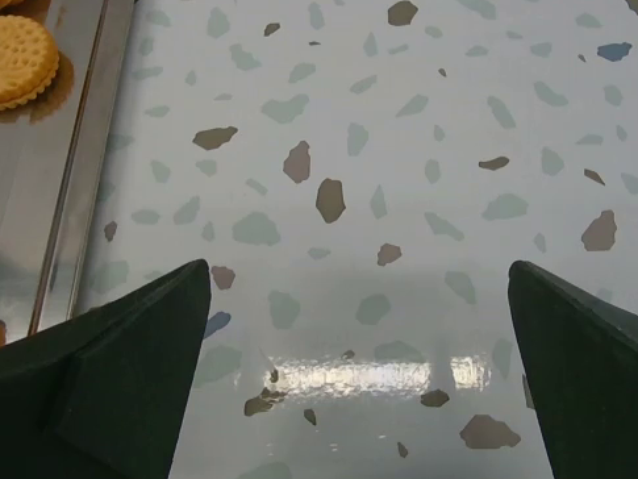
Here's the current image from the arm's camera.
Is the gripper positioned right of where the tray @ (15, 176) is? Return a boolean. True
After the gripper moves 20 cm in its pointing direction, are the fingertips short of the point level with the tray @ (15, 176)? Return a boolean. False
